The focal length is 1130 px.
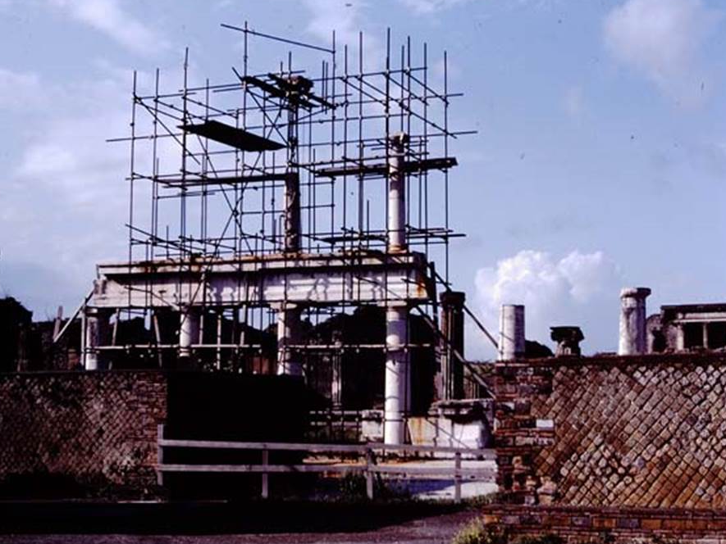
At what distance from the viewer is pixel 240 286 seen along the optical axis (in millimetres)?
32577

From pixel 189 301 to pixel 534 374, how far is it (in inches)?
843

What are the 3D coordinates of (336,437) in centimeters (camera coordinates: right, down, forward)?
(-85, 536, 3641)

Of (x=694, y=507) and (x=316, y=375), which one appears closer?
(x=694, y=507)

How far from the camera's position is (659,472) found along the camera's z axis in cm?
1222

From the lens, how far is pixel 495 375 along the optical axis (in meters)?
12.9

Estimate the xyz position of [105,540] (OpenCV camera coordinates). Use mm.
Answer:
(-3226, 3364, 14147)

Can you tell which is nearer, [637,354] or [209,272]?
[637,354]

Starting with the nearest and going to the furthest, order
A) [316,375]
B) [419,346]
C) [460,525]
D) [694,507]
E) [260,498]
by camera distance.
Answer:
[694,507]
[460,525]
[260,498]
[419,346]
[316,375]

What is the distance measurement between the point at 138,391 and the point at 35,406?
8.76 ft

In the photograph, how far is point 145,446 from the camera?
66.7 feet

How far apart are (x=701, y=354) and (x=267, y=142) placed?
23.5m

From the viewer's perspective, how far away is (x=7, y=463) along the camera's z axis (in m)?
22.0

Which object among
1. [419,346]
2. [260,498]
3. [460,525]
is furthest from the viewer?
[419,346]

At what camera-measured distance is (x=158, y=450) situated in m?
20.0

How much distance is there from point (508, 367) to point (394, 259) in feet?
58.3

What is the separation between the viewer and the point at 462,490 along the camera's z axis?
22.7 m

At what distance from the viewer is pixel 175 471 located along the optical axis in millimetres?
20030

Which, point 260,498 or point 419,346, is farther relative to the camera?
point 419,346

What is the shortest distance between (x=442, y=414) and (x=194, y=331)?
7.74m

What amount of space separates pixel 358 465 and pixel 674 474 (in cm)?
748

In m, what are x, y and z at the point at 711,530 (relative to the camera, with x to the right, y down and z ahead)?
(3.61, 2.68, 11.68)

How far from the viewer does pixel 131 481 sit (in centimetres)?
2019
